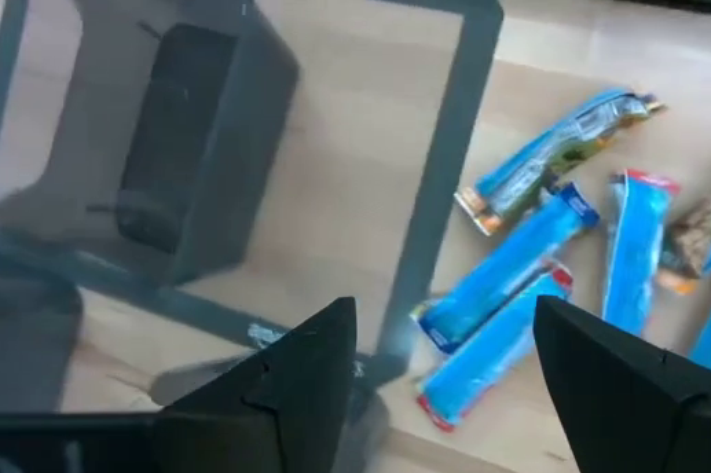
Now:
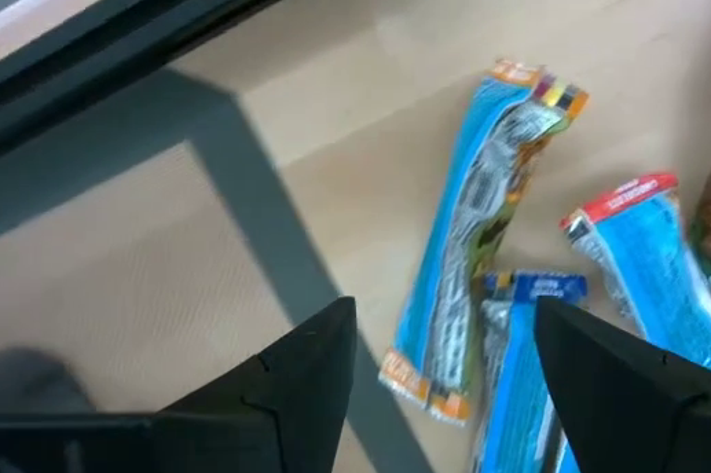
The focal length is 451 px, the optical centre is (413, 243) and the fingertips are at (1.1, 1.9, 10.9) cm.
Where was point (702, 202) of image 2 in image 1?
[684, 213]
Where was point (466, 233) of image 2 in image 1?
[566, 138]
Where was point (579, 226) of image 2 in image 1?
[621, 176]
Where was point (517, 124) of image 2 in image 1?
[627, 102]
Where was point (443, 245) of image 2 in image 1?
[551, 135]
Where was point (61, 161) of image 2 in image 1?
out of view
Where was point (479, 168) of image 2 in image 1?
[596, 109]
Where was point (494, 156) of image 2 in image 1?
[607, 109]
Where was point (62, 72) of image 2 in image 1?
out of view
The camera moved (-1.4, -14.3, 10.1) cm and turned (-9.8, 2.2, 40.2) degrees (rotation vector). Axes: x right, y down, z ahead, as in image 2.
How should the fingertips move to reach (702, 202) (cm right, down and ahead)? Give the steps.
Same point in image 1: (684, 213)
Lens distortion: small
Without the rotation = (684, 213) rotated by (9.8, -2.2, -40.2) degrees = (565, -30)
Disparity in y = -30 − 202 = -232 px
Pixels from centre = -30 − 243 = -273 px
Depth = (focal length × move down − pixels from centre × move ahead) / disparity = (451 × (-14.3) − (-273) × 10.1) / (-232) = (-6449.3 − (-2757.3)) / (-232) = -3692 / (-232) = 15.9 cm
Right of the camera = (x − centre x) × depth / focal length = (702 − 413) × 15.9 / 451 = 10.2 cm
Down from the camera = (y − centre y) × depth / focal length = (202 − 243) × 15.9 / 451 = -1.4 cm
Offset = (right, down, depth) − fingertips = (10.2, -1.4, 15.9) − (1.1, 1.9, 10.9) = (9.1, -3.3, 5.0) cm
Between the fingers? no
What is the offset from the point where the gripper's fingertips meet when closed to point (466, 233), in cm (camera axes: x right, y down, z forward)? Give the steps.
Same point in image 1: (566, 138)
Lens distortion: small
Without the rotation = (566, 138) rotated by (9.8, -2.2, -40.2) degrees = (422, -15)
Disparity in y = -15 − 233 = -248 px
Pixels from centre = -15 − 243 = -258 px
Depth = (focal length × move down − pixels from centre × move ahead) / disparity = (451 × (-14.3) − (-258) × 10.1) / (-248) = (-6449.3 − (-2605.8)) / (-248) = -3843.5 / (-248) = 15.5 cm
Right of the camera = (x − centre x) × depth / focal length = (466 − 413) × 15.5 / 451 = 1.8 cm
Down from the camera = (y − centre y) × depth / focal length = (233 − 243) × 15.5 / 451 = -0.3 cm
Offset = (right, down, depth) − fingertips = (1.8, -0.3, 15.5) − (1.1, 1.9, 10.9) = (0.7, -2.2, 4.6) cm
Between the fingers? no
